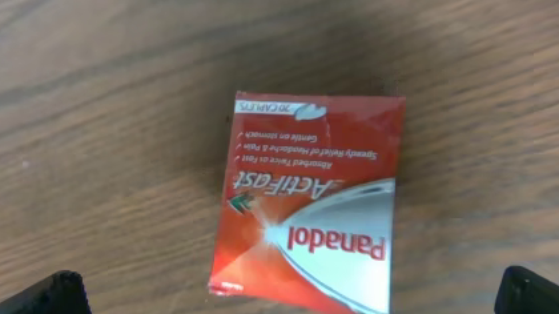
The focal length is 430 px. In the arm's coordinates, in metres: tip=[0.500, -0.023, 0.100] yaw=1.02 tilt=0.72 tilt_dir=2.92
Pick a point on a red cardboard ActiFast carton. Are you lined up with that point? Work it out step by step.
Red cardboard ActiFast carton: pixel (302, 240)
Where the gripper would land if lowered vertically: (331, 269)
Gap right in the picture ≈ -0.010 m
Gap up in the picture ≈ 0.011 m
Picture right, in the arm's axes = (cos(yaw), sin(yaw)) = (cos(1.02), sin(1.02)) = (0.523, 0.852)
Picture up, in the arm's axes = (-sin(yaw), cos(yaw)) = (-0.852, 0.523)
Move = gap right · picture right + gap up · picture up = -0.010 · (0.523, 0.852) + 0.011 · (-0.852, 0.523) = (-0.015, -0.003) m
Goal = tip + move = (0.500, -0.023) + (-0.015, -0.003) = (0.485, -0.026) m
Distance to move = √((-0.015)² + (-0.003)²) = 0.015 m
Lined up (within 0.02 m)? 0.015 < 0.02, so yes
